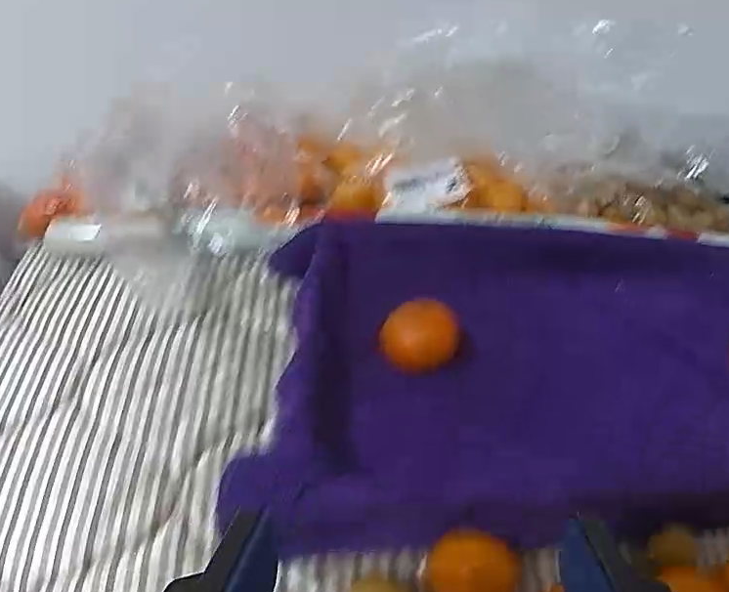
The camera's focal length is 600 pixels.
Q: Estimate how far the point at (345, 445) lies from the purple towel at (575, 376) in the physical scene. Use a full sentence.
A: The vector from the purple towel at (575, 376) to the point at (345, 445) has a length of 0.140 metres.
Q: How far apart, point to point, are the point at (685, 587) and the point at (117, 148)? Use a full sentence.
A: Going straight from the point at (685, 587) to the point at (117, 148) covers 0.429 metres.
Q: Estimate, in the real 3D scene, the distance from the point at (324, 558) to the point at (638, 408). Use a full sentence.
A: The direct distance between the point at (324, 558) and the point at (638, 408) works out to 0.188 metres.
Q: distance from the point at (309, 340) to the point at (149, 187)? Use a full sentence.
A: Between the point at (309, 340) and the point at (149, 187), the distance is 0.191 metres.
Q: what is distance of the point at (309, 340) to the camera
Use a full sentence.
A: The range from the camera to the point at (309, 340) is 0.300 metres.
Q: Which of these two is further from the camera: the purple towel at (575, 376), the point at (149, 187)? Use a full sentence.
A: Of the two, the purple towel at (575, 376) and the point at (149, 187), the farther is the point at (149, 187).
